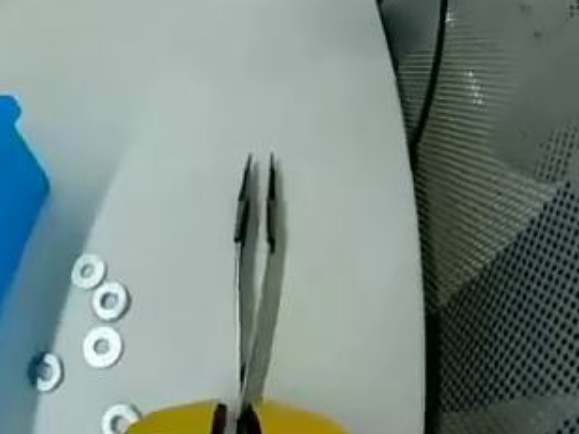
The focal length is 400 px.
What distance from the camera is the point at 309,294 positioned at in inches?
5.66

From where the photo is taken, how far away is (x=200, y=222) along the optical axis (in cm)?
16.0

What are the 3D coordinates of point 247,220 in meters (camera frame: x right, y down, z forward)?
(-0.017, 0.002, 0.160)

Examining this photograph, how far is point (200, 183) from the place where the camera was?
0.561 feet

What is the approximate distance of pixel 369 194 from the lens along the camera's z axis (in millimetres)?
168

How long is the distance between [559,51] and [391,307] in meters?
0.15

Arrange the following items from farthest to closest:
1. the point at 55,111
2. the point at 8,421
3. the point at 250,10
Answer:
the point at 250,10 → the point at 55,111 → the point at 8,421

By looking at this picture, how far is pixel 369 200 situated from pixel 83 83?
18.5 centimetres

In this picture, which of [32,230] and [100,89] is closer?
[32,230]

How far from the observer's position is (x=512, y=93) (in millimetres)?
173

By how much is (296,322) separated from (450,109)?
0.14 meters

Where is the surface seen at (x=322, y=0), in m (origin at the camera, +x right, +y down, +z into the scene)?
(0.028, -0.160, 0.264)

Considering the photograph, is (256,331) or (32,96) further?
(32,96)

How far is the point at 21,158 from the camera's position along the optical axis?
14.1 centimetres

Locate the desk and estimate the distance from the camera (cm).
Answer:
[181, 4], 26.5 cm

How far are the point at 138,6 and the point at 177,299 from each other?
0.817 ft

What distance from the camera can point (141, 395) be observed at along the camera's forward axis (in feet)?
0.40

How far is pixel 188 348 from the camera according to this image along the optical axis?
0.431 ft

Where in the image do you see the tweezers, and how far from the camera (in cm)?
(266, 303), 14.1 cm
